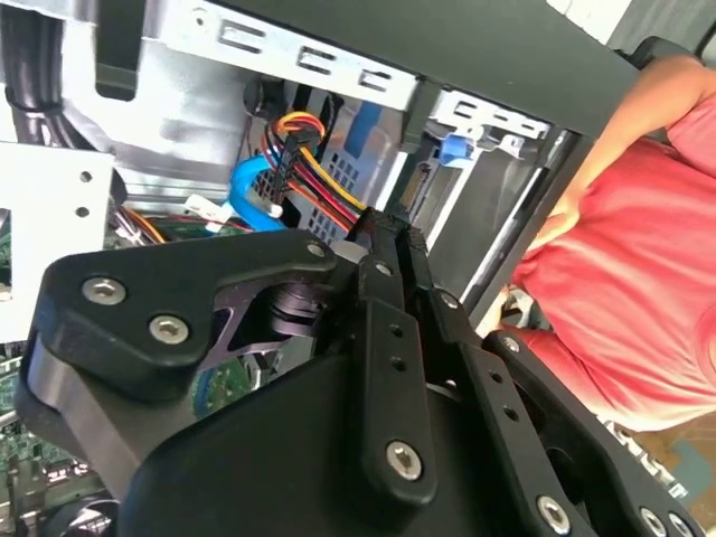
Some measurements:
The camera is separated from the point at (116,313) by 6.7 centimetres.
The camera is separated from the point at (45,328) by 6.5 centimetres.
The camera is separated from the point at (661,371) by 68.1 centimetres.
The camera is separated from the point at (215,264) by 8.8 centimetres.
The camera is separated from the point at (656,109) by 59.1 centimetres.
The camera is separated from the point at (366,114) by 21.2 centimetres.
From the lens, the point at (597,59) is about 18.7 centimetres away.
